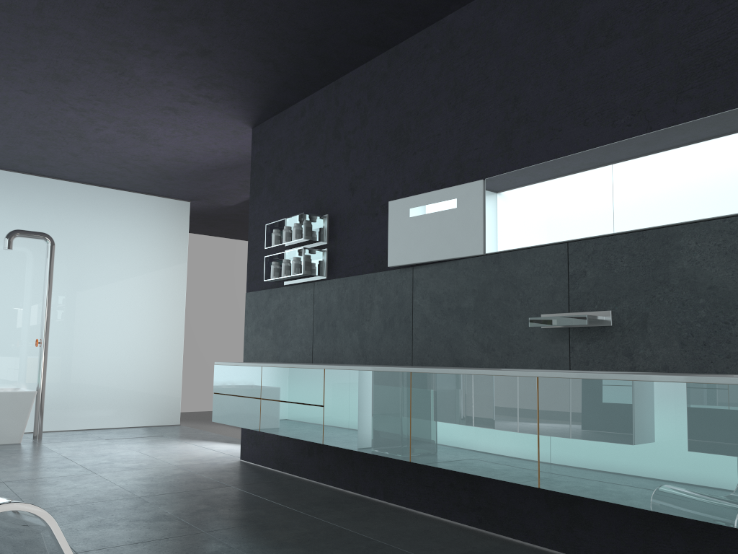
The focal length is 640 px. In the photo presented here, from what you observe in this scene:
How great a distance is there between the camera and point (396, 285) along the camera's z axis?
5.15 meters

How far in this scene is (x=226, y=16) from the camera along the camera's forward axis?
5010 millimetres

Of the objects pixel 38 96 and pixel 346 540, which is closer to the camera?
pixel 346 540

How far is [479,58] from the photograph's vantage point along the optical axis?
4646 mm

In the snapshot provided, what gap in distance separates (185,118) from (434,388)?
4.94 m

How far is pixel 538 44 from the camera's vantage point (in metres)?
4.23

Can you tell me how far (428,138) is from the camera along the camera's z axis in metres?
5.02

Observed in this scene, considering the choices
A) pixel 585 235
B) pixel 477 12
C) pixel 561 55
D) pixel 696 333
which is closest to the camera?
pixel 696 333

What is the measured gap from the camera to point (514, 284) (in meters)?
4.21

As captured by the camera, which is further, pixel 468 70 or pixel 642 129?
pixel 468 70

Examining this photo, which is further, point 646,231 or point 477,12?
point 477,12

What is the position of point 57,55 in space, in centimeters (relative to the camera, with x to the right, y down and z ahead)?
(-279, -210, 572)

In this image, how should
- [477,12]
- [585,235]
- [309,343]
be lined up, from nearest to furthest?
[585,235], [477,12], [309,343]

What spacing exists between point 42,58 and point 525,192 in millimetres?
4522

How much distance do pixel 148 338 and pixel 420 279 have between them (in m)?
6.79

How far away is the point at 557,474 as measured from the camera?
9.84ft

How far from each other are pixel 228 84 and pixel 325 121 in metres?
1.02

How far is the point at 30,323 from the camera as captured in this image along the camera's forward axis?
367 inches

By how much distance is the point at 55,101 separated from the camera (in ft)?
22.1

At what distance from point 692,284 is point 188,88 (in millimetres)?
5040

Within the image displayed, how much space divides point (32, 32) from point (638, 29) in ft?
15.4

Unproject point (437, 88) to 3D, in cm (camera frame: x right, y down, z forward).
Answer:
(54, -158, 498)

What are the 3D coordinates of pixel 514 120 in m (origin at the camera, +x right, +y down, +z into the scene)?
(0.99, -1.16, 4.34)
